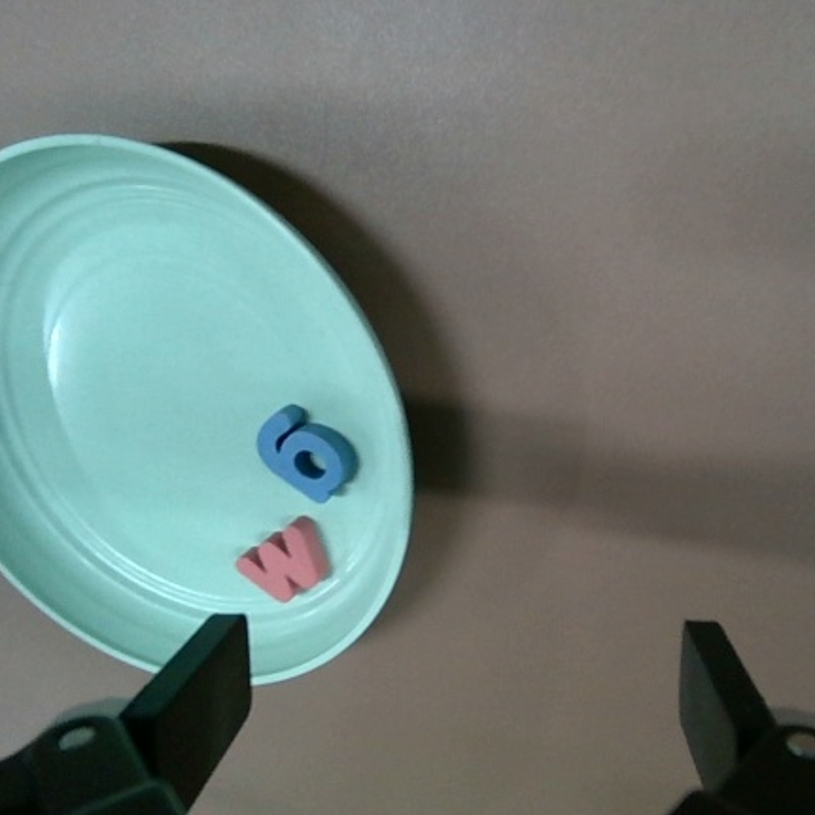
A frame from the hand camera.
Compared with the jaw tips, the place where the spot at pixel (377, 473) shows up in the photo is higher.
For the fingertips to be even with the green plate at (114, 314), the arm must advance 10.4 cm.
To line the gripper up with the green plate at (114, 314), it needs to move 13.3 cm to the left.
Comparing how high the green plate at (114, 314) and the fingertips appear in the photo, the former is higher.
